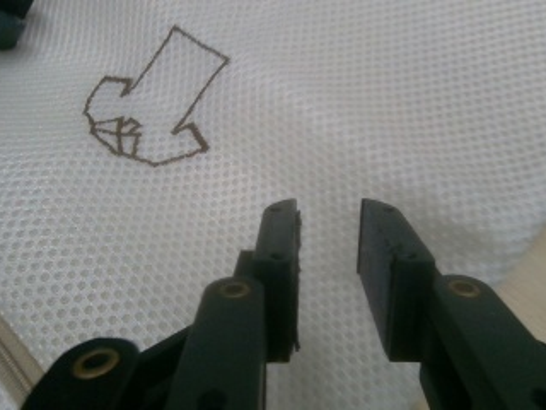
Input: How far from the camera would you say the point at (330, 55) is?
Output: 159 mm
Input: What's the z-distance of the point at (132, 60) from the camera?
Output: 175 mm
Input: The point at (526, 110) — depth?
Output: 138 mm
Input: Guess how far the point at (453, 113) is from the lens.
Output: 144 mm
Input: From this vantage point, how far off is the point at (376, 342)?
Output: 123 mm
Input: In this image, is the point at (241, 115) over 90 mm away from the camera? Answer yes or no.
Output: yes
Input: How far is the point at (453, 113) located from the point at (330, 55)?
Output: 57 mm
